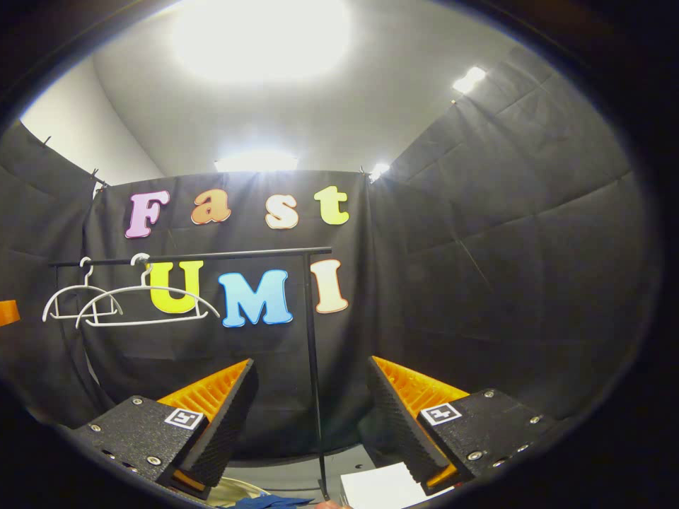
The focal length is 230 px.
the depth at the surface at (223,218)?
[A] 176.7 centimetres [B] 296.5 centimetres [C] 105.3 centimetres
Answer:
C
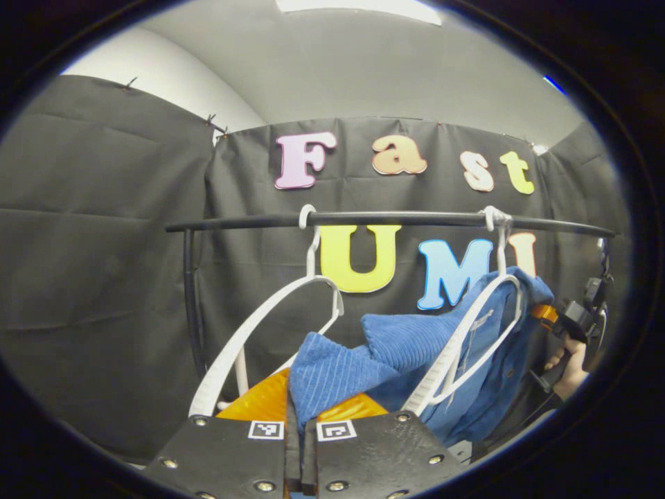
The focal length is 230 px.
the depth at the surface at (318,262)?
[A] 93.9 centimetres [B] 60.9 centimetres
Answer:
A
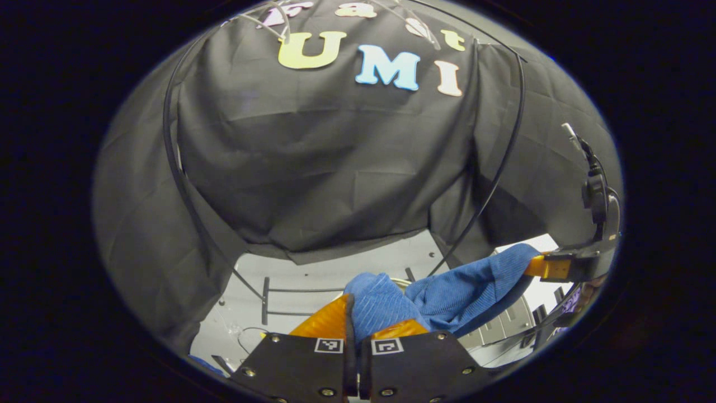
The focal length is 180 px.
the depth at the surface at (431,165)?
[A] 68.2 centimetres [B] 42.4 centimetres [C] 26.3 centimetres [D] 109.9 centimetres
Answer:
D
